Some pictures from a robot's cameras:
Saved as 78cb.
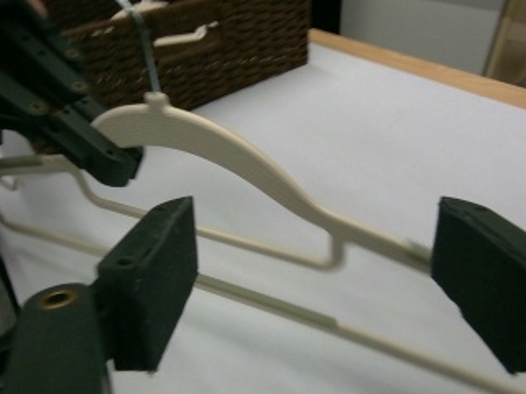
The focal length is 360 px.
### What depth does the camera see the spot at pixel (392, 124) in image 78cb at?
0.387 m

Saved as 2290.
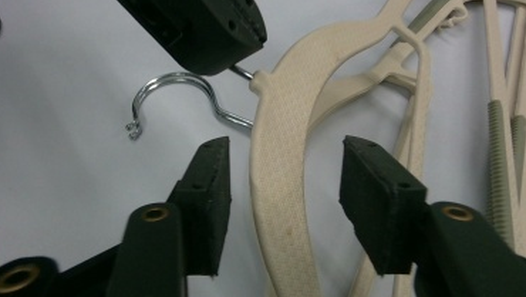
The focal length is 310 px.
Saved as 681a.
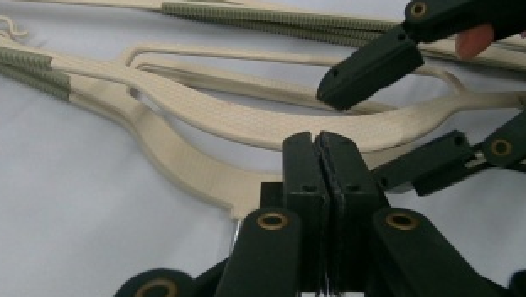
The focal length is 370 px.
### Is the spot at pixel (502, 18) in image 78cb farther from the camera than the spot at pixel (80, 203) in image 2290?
yes

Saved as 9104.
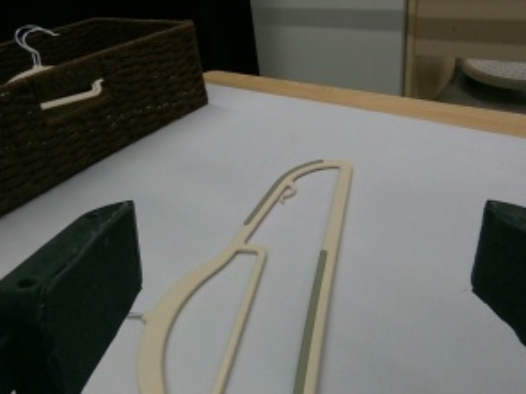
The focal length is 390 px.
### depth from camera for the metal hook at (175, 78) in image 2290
0.191 m

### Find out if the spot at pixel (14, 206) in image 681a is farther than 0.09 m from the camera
yes

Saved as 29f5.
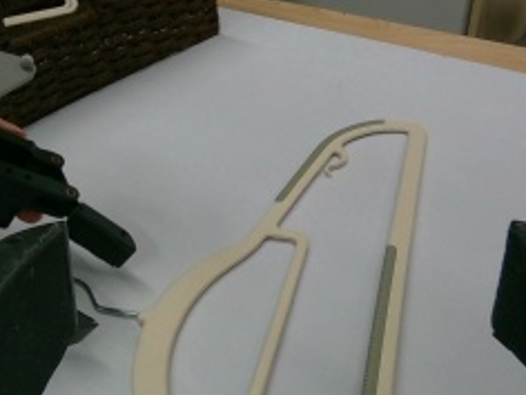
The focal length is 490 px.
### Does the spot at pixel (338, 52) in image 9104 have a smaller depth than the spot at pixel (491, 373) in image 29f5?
no

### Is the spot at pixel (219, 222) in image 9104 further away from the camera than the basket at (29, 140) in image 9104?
no

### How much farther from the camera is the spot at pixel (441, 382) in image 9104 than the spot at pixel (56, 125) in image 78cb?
0.045 m

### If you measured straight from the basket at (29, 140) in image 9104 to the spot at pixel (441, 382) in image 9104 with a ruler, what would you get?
0.437 m

